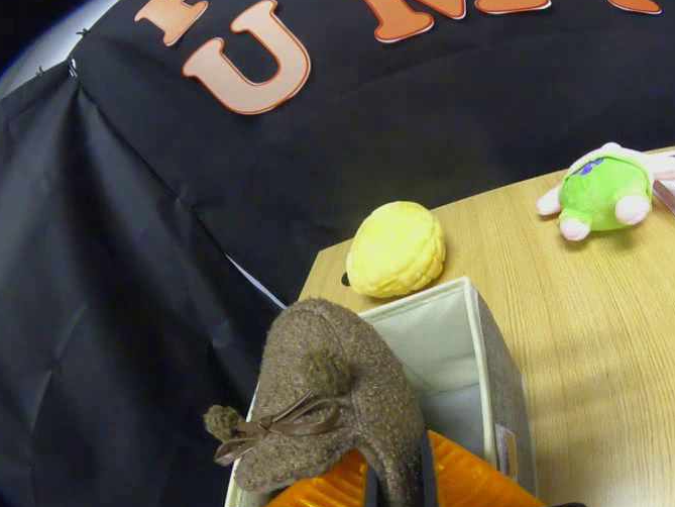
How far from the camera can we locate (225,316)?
2.662ft

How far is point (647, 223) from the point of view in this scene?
298mm

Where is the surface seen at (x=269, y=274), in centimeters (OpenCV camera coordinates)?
(-20.4, 6.6, 97.9)

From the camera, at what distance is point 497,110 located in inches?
21.45

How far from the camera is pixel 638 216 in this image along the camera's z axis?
24.7 cm

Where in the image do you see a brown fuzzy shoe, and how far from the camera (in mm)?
(335,396), 121 mm

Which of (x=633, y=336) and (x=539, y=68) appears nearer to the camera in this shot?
(x=633, y=336)

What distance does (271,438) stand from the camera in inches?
4.30

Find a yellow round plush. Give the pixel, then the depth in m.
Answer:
(397, 249), 0.447 m

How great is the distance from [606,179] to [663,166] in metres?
0.097

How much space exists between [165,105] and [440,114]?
692 mm

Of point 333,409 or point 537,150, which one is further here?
point 537,150

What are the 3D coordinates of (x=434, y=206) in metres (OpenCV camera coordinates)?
(0.217, -0.128, 0.730)

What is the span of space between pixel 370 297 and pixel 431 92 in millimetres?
469

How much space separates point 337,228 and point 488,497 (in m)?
0.801

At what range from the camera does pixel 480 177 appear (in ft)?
2.130

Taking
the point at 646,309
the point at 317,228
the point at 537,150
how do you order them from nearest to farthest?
1. the point at 646,309
2. the point at 537,150
3. the point at 317,228

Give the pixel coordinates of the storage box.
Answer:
(496, 381)

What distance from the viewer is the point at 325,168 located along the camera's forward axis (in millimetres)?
749

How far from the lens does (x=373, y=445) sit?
0.328 feet

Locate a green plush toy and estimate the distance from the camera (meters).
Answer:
(602, 190), 0.288 meters
